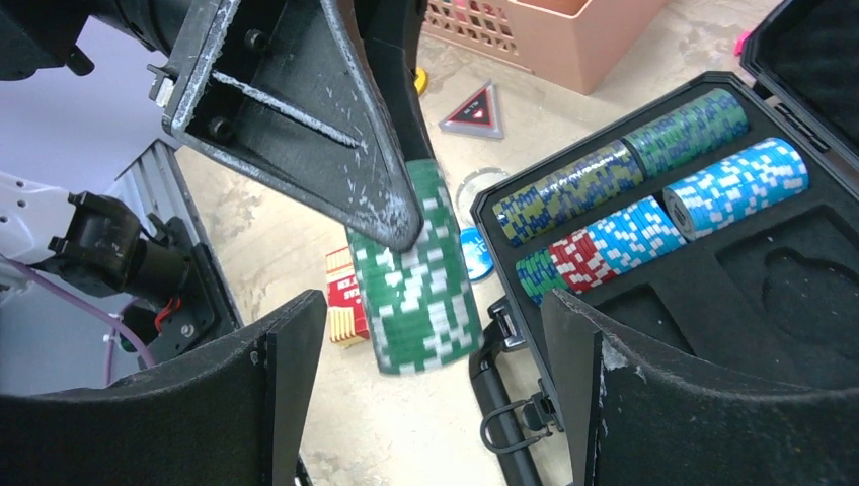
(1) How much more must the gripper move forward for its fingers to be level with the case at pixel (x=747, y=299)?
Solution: 55 millimetres
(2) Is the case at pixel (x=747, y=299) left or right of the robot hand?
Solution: Right
